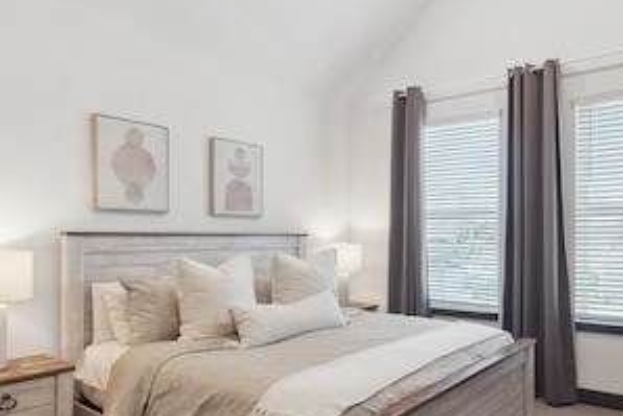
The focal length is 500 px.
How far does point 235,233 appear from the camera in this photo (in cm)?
404

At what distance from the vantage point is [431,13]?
4.52 m

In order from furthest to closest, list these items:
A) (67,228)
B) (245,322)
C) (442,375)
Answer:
(67,228), (245,322), (442,375)

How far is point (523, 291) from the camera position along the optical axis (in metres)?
3.68

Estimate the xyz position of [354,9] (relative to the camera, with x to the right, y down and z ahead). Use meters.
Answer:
(0.39, -1.62, 4.22)

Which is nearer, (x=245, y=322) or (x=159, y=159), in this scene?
(x=245, y=322)

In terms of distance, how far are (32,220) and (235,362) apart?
159 centimetres

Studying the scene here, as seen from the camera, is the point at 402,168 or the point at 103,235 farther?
the point at 402,168

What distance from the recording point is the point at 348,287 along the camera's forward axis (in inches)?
193

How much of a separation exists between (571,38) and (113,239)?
3.55m

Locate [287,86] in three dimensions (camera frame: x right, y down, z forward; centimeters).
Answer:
(-17, -108, 467)

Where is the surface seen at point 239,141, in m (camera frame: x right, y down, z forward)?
(-0.54, -0.53, 4.20)

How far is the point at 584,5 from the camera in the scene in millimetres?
3644

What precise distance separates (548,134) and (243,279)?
8.08 ft

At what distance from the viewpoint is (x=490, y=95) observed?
418 cm

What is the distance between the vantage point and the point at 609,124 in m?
3.53

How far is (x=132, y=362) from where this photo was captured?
251cm

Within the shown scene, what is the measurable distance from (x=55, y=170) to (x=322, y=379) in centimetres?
216

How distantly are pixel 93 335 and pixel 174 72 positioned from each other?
187 centimetres

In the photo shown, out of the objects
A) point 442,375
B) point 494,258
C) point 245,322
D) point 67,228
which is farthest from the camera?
point 494,258

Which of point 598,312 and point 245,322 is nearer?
point 245,322

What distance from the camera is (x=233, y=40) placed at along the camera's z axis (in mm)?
3994

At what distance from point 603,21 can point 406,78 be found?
168 cm
